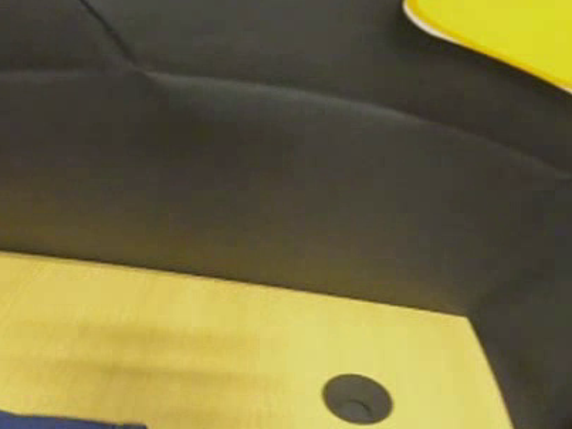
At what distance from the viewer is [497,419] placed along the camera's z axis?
1.149 feet

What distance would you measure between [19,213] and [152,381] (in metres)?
0.216

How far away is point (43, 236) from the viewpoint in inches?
15.17

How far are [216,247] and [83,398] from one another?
0.189m

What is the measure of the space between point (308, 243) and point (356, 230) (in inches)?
1.76

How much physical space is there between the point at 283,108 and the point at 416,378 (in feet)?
0.914

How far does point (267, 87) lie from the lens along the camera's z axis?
0.292m

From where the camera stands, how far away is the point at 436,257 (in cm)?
40.9

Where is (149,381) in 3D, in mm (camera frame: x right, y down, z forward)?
(-99, 137, 299)

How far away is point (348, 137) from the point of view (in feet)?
1.049

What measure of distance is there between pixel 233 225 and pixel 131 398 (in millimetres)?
180

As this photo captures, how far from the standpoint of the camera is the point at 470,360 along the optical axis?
16.53 inches

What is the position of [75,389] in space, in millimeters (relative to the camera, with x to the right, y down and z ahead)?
(-148, 137, 273)

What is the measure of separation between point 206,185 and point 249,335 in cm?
14.7

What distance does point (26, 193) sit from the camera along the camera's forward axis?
349 mm

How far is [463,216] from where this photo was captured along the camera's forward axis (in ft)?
1.229

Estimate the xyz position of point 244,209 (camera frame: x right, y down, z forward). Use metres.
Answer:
(-0.033, -0.005, 0.370)

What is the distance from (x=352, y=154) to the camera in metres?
0.330
